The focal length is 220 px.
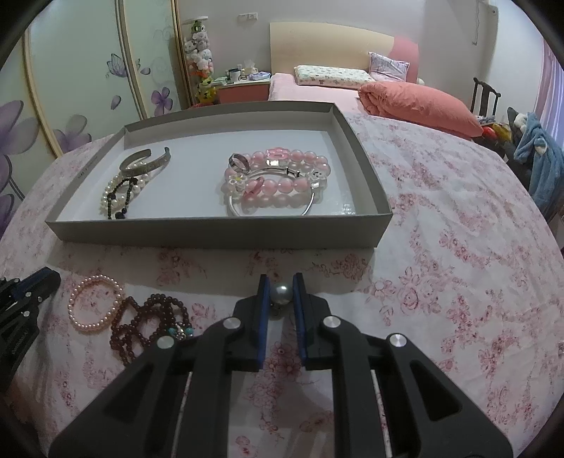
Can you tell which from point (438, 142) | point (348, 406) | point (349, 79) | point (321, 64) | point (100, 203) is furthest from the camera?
point (321, 64)

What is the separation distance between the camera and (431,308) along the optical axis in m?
0.111

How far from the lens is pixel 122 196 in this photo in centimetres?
17.5

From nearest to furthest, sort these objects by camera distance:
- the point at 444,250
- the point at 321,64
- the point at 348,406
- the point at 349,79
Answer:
the point at 348,406, the point at 444,250, the point at 349,79, the point at 321,64

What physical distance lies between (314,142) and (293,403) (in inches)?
9.54

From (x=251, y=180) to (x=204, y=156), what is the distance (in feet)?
0.292

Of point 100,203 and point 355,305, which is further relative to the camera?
point 100,203

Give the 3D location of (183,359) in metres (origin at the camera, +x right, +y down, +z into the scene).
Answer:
(-0.035, 0.046, 0.062)

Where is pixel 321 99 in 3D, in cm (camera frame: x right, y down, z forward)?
(25.2, -81.5, 116.7)

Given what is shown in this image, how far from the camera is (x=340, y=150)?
0.215 m

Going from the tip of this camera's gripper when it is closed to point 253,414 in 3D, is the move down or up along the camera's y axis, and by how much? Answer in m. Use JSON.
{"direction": "down", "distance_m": 0.058}

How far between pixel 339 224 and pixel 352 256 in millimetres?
32

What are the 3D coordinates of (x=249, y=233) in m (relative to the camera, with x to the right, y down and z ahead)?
(-0.018, 0.002, 0.128)

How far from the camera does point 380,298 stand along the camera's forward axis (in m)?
0.120

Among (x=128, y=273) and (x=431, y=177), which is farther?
(x=431, y=177)

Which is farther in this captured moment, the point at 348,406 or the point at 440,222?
the point at 440,222

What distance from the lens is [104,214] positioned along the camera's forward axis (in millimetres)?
170

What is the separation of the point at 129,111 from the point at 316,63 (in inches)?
63.58

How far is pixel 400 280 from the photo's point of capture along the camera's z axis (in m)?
0.126

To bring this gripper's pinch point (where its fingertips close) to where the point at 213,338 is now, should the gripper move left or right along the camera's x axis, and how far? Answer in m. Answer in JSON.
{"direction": "left", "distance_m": 0.025}

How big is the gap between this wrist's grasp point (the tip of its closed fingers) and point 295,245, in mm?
29

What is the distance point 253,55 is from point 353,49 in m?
0.931

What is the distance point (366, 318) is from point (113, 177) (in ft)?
1.029

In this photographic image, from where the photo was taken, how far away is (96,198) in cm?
19.0

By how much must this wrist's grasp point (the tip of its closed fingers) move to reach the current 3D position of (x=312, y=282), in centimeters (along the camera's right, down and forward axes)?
(1.8, -0.4, 0.1)

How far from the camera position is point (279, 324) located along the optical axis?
0.113 meters

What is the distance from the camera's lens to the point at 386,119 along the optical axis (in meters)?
0.301
